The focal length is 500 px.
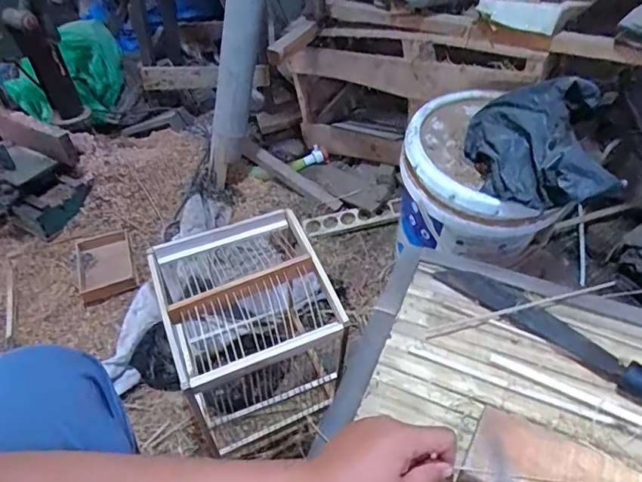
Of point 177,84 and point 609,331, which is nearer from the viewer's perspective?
point 609,331

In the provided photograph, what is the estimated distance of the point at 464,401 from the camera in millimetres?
548

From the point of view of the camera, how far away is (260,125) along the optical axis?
1.557 meters

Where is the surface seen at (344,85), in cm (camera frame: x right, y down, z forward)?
(6.7, -44.9, 143.8)

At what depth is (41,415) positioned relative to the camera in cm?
40.0

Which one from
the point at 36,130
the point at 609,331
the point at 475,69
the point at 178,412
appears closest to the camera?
the point at 609,331

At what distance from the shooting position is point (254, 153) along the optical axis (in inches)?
51.04

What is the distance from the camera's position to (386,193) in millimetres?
1252

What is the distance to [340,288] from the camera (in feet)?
3.609

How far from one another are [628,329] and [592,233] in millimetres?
667

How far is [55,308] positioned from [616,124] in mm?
1485

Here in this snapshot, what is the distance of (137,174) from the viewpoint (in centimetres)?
121.5

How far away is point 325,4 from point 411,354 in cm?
86.8

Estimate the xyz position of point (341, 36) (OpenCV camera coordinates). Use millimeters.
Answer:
(50, -491, 1196)

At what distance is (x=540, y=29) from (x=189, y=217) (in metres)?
0.815

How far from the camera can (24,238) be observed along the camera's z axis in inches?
46.85

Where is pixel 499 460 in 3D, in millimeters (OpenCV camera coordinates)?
(174, 214, 484)

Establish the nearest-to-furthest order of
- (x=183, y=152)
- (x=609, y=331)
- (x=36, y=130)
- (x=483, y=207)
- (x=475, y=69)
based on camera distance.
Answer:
(x=609, y=331)
(x=483, y=207)
(x=475, y=69)
(x=36, y=130)
(x=183, y=152)

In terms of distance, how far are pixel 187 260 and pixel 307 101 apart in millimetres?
652

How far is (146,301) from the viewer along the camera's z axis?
0.982m

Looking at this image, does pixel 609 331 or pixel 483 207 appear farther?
pixel 483 207

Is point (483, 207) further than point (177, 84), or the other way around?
point (177, 84)

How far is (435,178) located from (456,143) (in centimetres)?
13.0
